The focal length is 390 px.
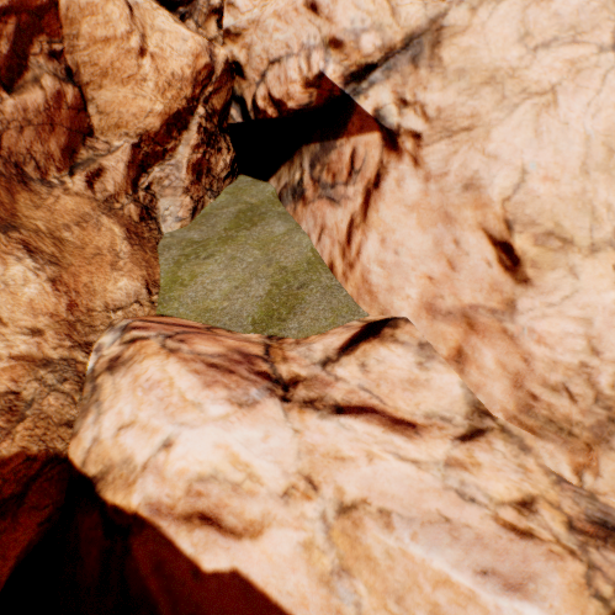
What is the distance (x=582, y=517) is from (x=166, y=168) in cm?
1292

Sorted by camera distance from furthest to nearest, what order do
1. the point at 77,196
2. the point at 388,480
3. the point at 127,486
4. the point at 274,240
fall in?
1. the point at 274,240
2. the point at 77,196
3. the point at 388,480
4. the point at 127,486

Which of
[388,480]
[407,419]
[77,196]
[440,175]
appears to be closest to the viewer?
[388,480]

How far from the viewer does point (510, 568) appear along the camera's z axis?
19.4 ft

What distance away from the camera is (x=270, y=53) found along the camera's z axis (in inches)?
442

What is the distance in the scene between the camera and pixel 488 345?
7796 mm

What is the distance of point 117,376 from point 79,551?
284 centimetres

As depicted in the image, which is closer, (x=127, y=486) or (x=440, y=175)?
(x=127, y=486)

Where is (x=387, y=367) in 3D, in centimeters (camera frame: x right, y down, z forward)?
(172, 129, 851)

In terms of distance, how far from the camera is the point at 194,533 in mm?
5668

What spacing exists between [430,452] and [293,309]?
4.88 meters

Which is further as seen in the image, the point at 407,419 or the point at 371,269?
the point at 371,269

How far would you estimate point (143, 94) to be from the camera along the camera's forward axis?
9.82 metres

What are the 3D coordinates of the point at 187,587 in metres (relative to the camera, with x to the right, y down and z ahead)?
(-1.60, 3.72, 5.36)

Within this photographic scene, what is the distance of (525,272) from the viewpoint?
725cm

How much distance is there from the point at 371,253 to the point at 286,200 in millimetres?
5475

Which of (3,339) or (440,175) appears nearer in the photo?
(3,339)

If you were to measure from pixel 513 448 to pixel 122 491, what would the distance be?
6786 mm

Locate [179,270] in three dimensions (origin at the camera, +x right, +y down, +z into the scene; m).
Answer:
(-3.76, -1.09, 11.54)

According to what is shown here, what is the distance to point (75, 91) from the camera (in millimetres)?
8828

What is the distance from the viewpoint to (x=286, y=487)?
6.62 metres

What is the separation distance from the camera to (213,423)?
21.9ft

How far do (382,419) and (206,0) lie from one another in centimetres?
1256
